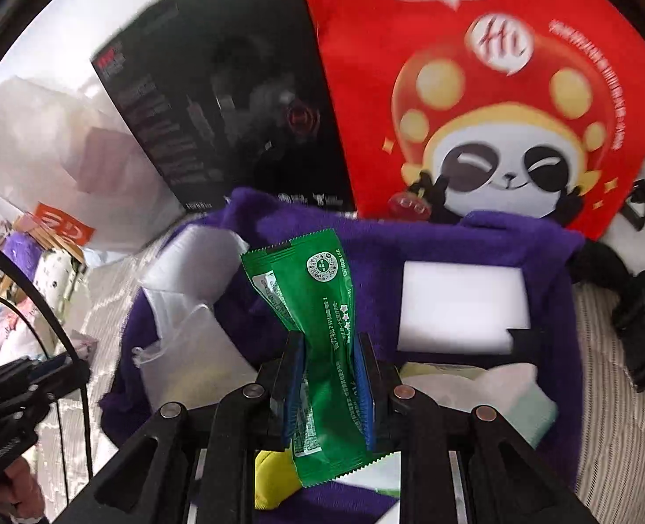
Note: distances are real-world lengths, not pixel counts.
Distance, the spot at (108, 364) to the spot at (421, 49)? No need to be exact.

38cm

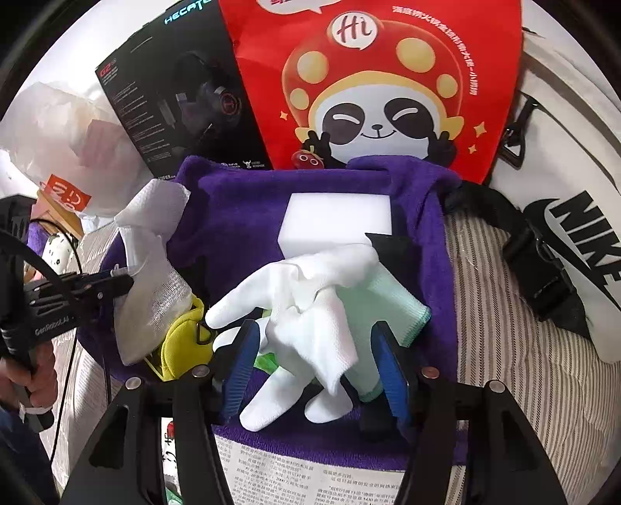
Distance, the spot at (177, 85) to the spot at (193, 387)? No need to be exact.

27cm

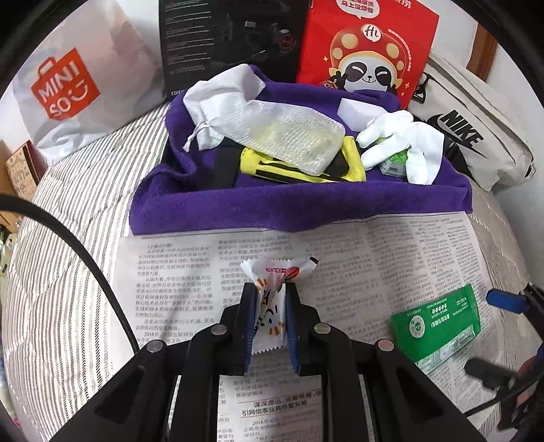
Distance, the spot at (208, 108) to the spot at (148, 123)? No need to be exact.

12cm

